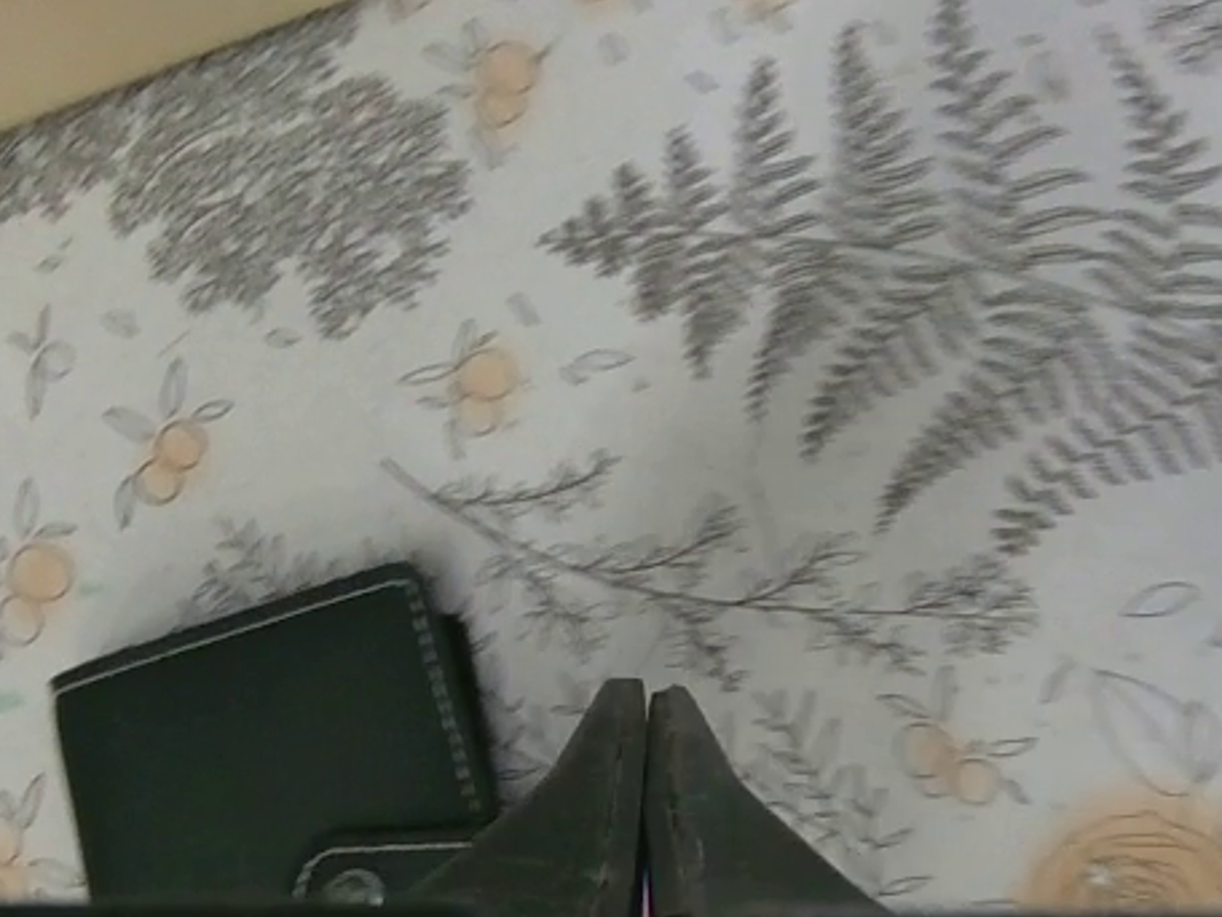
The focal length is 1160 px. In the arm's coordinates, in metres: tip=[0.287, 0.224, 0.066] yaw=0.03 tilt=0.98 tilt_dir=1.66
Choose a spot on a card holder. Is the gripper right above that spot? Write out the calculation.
Card holder: pixel (269, 736)
Spot straight below the gripper: (682, 703)
Error right in the image: about -0.068 m
Error up in the image: about -0.005 m
Image right, in the arm's axes = (cos(yaw), sin(yaw)) = (cos(0.03), sin(0.03)) = (1.000, 0.030)
Image up, in the arm's axes = (-sin(yaw), cos(yaw)) = (-0.030, 1.000)
Move = error right * image right + error up * image up = -0.068 * (1.000, 0.030) + (-0.005) * (-0.030, 1.000) = (-0.068, -0.007) m
New position = tip + move = (0.287, 0.224) + (-0.068, -0.007) = (0.219, 0.217) m
Distance to move = sqrt((-0.068)^2 + (-0.007)^2) = 0.068 m
Lined up (within 0.02 m)? 0.068 >= 0.02, so no
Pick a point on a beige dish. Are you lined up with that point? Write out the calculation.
Beige dish: pixel (71, 20)
Spot straight below the gripper: (682, 703)
Error right in the image: about -0.101 m
Error up in the image: about 0.117 m
Image right, in the arm's axes = (cos(yaw), sin(yaw)) = (cos(0.03), sin(0.03)) = (1.000, 0.030)
Image up, in the arm's axes = (-sin(yaw), cos(yaw)) = (-0.030, 1.000)
Move = error right * image right + error up * image up = -0.101 * (1.000, 0.030) + 0.117 * (-0.030, 1.000) = (-0.105, 0.114) m
New position = tip + move = (0.287, 0.224) + (-0.105, 0.114) = (0.182, 0.338) m
Distance to move = sqrt((-0.105)^2 + 0.114^2) = 0.155 m
Lined up (within 0.02 m)? 0.155 >= 0.02, so no
